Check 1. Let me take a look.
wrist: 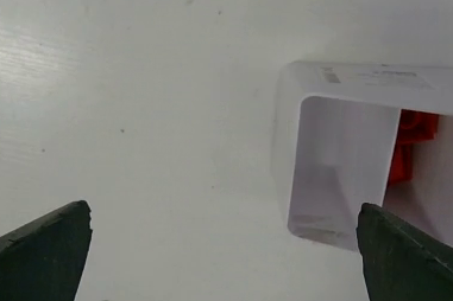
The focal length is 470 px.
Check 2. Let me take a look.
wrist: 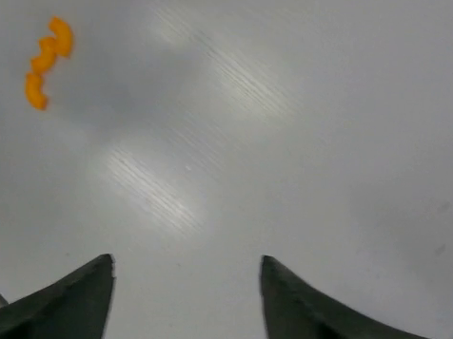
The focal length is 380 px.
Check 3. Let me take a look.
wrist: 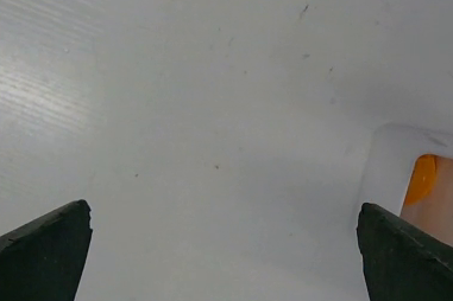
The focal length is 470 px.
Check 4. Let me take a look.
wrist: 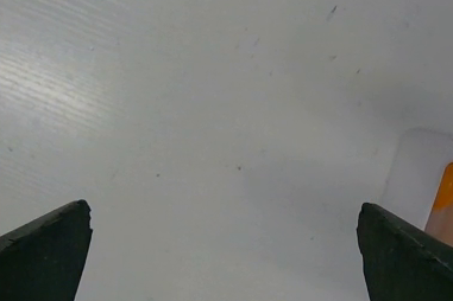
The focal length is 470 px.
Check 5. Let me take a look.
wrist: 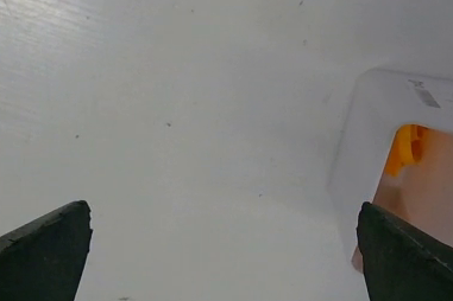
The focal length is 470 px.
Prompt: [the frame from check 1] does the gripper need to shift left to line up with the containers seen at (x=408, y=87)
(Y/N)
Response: N.

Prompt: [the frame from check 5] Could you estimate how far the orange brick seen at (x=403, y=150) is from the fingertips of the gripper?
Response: Something like 6.4 in.

